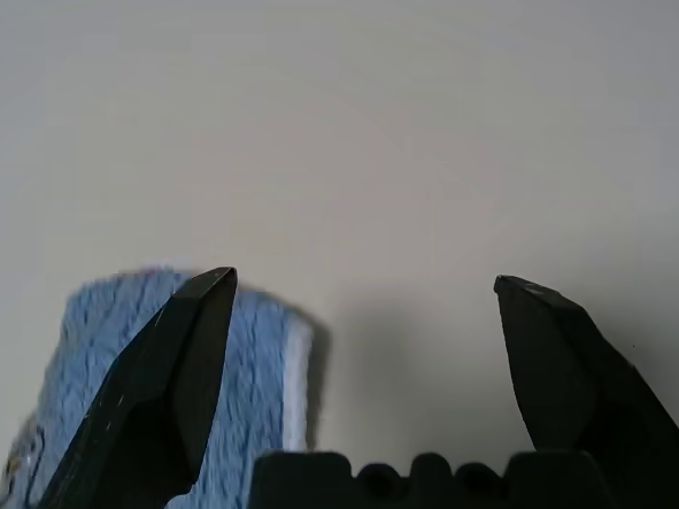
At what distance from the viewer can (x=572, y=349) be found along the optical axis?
0.09 meters

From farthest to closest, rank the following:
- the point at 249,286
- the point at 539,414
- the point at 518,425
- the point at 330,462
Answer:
the point at 249,286 → the point at 518,425 → the point at 539,414 → the point at 330,462

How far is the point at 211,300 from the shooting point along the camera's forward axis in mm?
96

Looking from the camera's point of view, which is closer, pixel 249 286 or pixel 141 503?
pixel 141 503

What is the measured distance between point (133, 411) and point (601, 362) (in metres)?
0.08

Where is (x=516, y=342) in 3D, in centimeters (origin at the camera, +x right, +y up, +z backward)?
(4.2, -2.1, -10.8)

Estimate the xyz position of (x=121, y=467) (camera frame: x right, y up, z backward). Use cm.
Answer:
(-3.1, -3.1, -6.4)

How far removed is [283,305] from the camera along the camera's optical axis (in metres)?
0.18

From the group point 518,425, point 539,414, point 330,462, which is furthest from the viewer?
point 518,425

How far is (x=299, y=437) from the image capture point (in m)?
0.15

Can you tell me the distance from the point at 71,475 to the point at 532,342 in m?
0.09

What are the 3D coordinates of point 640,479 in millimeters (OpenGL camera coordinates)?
(47, -35, -70)

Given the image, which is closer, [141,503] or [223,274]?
[141,503]

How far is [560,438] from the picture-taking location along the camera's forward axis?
8.6cm

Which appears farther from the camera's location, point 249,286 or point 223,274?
point 249,286

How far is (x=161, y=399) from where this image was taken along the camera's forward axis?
0.231ft

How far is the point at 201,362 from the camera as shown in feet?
0.29

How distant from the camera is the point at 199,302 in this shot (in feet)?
0.30

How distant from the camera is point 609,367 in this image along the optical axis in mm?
81
